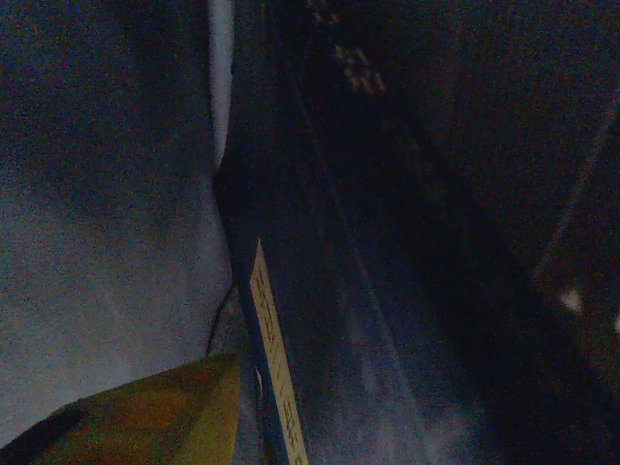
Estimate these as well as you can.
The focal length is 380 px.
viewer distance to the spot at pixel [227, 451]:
8.3 centimetres
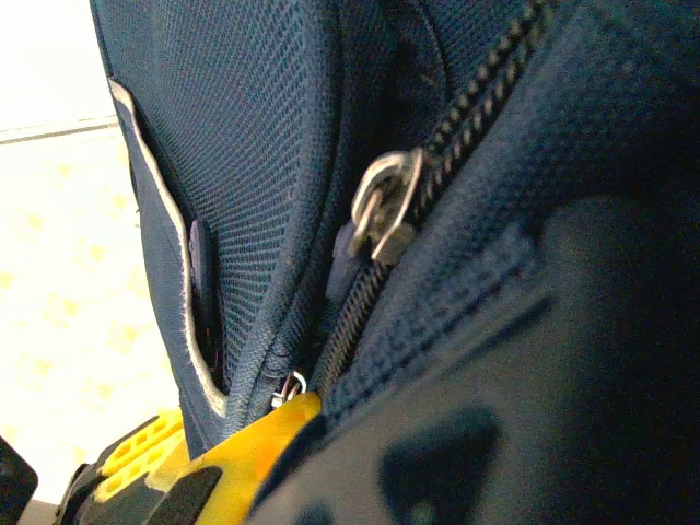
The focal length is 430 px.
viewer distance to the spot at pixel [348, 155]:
9.6 centimetres
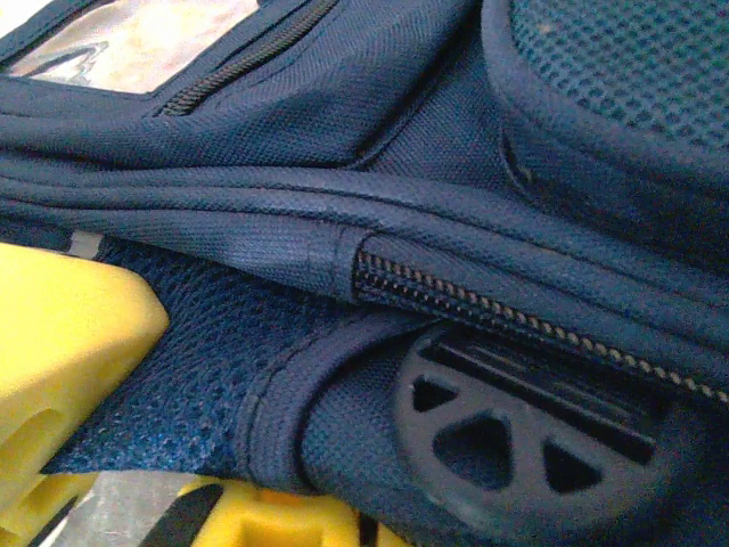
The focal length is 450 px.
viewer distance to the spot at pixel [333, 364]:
6.6 centimetres
